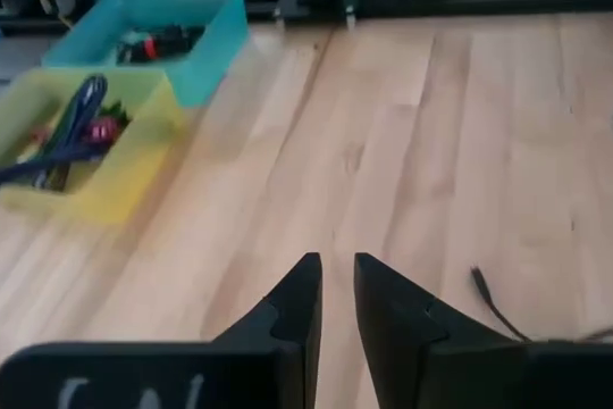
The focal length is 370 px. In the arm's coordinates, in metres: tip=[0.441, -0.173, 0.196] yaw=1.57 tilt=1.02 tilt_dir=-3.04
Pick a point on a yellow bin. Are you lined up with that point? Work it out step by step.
Yellow bin: pixel (107, 183)
Spot straight below the gripper: (366, 400)
Offset right in the image ≈ -0.238 m
Offset up in the image ≈ 0.192 m
Image right, in the arm's axes = (cos(yaw), sin(yaw)) = (cos(1.57), sin(1.57)) = (0.001, 1.000)
Image up, in the arm's axes = (-sin(yaw), cos(yaw)) = (-1.000, 0.001)
Move = offset right · image right + offset up · image up = -0.238 · (0.001, 1.000) + 0.192 · (-1.000, 0.001) = (-0.192, -0.238) m
Target = tip + move = (0.441, -0.173) + (-0.192, -0.238) = (0.249, -0.411) m
Distance to move = √((-0.192)² + (-0.238)²) = 0.306 m
Lined up (within 0.02 m)? 0.306 ≥ 0.02, so no
